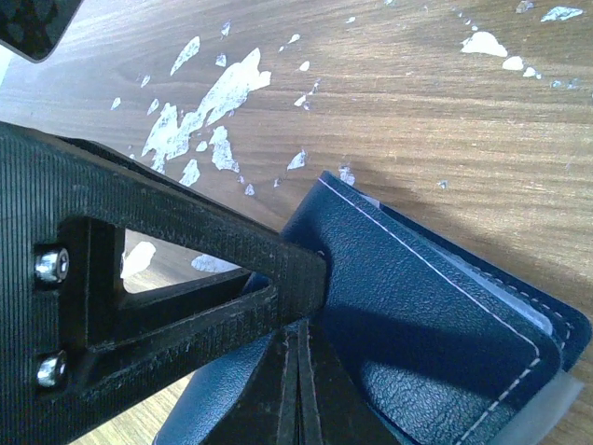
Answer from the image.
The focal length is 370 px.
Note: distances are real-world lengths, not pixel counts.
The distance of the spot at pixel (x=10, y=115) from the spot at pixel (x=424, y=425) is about 501 mm.
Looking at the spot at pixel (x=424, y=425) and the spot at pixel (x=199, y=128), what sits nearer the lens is the spot at pixel (x=424, y=425).
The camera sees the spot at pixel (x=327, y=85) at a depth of 141 mm.
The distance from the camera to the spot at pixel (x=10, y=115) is 402 mm.
